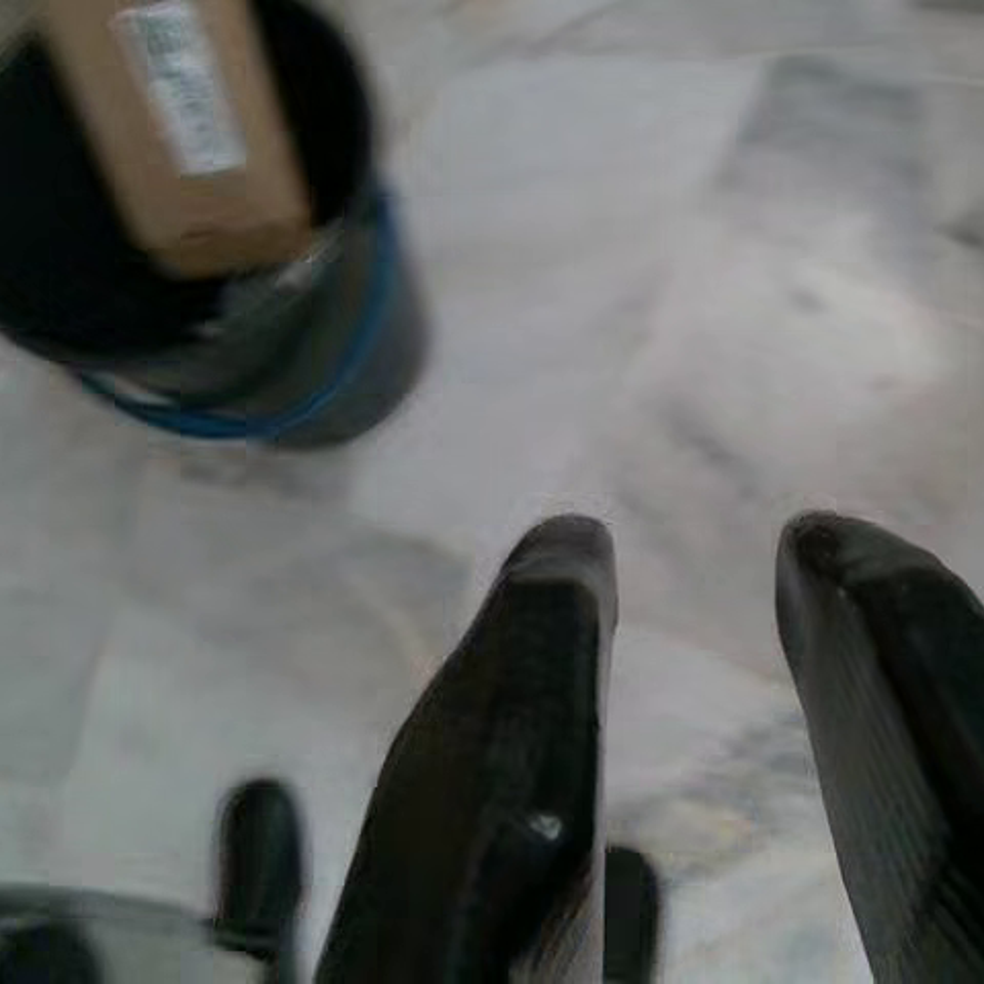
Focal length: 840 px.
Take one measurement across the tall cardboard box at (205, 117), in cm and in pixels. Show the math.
True size ≈ 13.0 cm
Edge pixels: (95, 154), (276, 94)
Apparent size = √((276 - 95)² + (154 - 94)²) = 191 px
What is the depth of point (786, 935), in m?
0.653
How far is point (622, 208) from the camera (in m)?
0.825
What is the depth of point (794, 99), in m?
0.843
